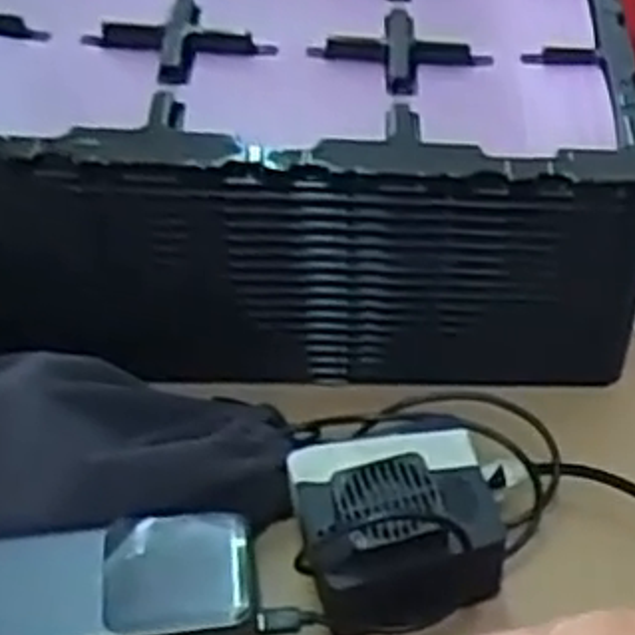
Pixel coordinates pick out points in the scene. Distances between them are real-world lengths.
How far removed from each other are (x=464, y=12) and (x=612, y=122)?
0.371 feet

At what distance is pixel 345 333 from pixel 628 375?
0.477 ft

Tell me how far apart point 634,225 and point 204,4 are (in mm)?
241

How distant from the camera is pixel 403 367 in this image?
593 mm

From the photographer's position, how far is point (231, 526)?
482mm

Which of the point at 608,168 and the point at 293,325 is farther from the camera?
the point at 293,325

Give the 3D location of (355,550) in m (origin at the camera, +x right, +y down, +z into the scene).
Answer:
(0.015, 0.091, 0.466)

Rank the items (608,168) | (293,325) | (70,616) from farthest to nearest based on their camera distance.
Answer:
(293,325) > (608,168) > (70,616)

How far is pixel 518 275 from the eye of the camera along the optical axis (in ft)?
1.80

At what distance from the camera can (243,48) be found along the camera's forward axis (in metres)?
0.59

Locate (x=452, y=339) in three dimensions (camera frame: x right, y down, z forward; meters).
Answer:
(0.066, 0.011, 0.579)

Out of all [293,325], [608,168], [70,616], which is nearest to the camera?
[70,616]

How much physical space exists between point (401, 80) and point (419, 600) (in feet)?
0.79

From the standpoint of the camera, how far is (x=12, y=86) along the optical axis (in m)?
0.59

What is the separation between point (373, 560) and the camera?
1.542 feet

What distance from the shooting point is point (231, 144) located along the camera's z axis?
0.53 metres

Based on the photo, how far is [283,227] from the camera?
53.4 cm

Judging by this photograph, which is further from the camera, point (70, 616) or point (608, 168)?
point (608, 168)

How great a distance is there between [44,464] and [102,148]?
13.3cm

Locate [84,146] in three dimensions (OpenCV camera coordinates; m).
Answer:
(-0.095, -0.071, 0.522)

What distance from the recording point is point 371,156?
51.9 cm

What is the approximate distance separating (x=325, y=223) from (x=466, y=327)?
0.303 ft

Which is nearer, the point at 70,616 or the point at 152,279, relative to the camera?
the point at 70,616
